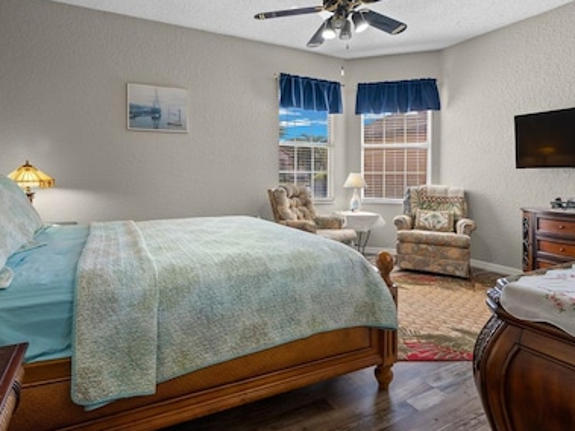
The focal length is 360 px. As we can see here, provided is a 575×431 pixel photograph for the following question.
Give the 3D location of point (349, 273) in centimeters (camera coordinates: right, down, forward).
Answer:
(30, 28, 189)

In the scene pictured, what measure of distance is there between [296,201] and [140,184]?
185 cm

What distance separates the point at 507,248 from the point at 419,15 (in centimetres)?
277

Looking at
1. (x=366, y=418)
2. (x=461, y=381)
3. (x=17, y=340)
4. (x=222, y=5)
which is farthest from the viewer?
(x=222, y=5)

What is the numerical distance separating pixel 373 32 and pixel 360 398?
12.3 feet

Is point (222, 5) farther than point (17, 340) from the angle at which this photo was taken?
Yes

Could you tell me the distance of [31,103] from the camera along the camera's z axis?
3135 millimetres

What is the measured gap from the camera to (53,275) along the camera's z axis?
4.53ft

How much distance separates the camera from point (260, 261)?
1.69 metres

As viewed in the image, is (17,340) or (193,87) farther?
(193,87)

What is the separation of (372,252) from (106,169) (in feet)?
11.9

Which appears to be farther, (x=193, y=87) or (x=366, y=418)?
(x=193, y=87)

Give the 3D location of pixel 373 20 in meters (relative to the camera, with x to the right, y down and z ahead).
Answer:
(0.61, -1.41, 2.48)

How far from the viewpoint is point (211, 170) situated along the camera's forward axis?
164 inches

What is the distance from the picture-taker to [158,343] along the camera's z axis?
54.5 inches

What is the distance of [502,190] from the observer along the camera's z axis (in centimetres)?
438

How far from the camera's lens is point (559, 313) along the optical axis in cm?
98

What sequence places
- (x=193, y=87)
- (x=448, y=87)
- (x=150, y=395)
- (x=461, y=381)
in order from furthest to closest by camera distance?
(x=448, y=87) → (x=193, y=87) → (x=461, y=381) → (x=150, y=395)

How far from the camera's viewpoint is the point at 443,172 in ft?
16.3

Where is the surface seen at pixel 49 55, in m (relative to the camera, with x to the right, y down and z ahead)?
(-2.33, -1.56, 3.14)

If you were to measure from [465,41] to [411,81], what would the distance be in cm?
74

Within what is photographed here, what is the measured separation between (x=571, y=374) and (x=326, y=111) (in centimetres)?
432

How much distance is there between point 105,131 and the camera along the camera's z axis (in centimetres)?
352
